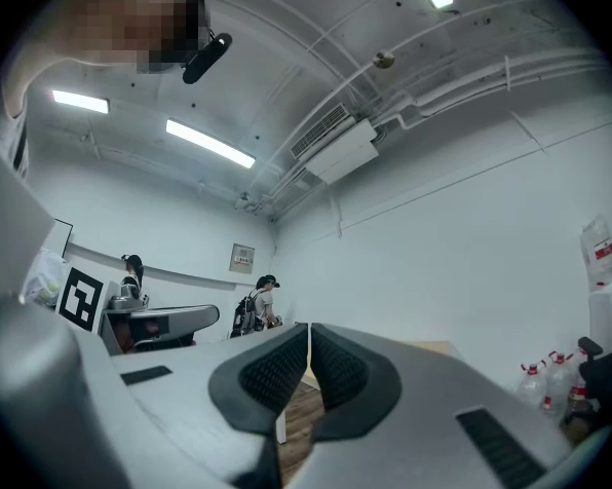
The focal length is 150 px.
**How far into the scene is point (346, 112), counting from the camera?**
From the viewpoint of this photo, point (346, 112) is 1.34 m away.

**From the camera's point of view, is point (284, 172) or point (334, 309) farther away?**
Between point (284, 172) and point (334, 309), the one that lies farther from the camera is point (284, 172).

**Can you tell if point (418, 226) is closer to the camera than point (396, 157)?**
yep

